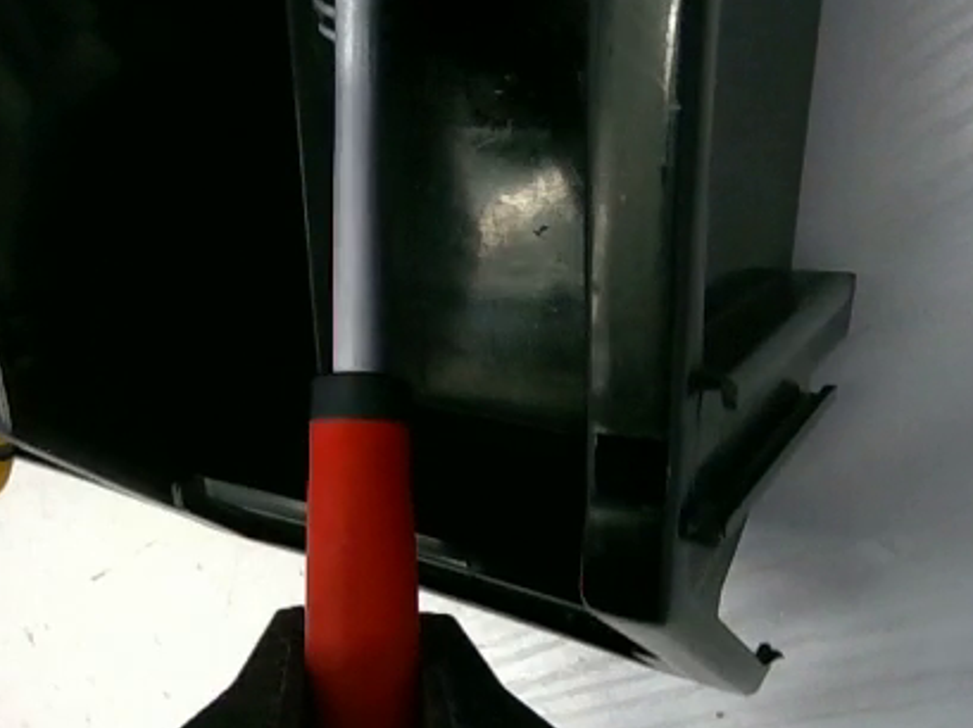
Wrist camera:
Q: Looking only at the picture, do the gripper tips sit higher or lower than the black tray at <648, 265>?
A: lower
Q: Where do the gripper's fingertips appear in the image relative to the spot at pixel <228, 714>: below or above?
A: above
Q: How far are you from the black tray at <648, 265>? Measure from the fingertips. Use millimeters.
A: 81mm
